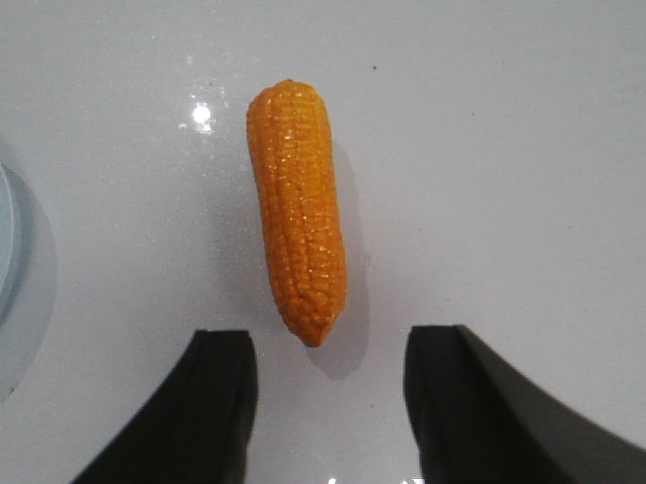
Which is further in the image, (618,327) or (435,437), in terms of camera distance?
(618,327)

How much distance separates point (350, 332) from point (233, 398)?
0.581 feet

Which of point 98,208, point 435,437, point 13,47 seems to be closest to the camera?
point 435,437

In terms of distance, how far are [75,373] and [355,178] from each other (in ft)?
0.594

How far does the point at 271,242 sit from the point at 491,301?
11.8 centimetres

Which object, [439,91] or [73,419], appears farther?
[439,91]

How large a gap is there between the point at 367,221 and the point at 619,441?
0.206m

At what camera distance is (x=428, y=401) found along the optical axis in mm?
93

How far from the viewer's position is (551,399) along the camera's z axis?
8.4 centimetres

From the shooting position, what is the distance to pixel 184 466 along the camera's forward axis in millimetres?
74

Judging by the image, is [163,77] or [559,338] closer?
[559,338]

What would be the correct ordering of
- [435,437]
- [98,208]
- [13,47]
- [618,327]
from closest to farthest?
[435,437]
[618,327]
[98,208]
[13,47]

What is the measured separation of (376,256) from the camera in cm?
27.0

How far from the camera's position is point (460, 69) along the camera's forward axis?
294 millimetres

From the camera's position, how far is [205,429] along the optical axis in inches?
3.18

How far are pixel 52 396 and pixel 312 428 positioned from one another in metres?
0.135

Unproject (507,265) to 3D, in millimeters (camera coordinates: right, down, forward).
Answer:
(97, 12, 265)

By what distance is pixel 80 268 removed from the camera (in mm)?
276

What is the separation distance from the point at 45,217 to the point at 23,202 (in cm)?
1.7

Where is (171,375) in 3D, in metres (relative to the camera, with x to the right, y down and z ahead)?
(-0.028, 0.025, 0.095)

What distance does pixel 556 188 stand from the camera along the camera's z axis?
0.274m

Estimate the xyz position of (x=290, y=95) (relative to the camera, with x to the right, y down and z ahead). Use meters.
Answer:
(-0.016, -0.073, 0.249)

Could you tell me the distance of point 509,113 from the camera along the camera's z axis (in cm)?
28.6
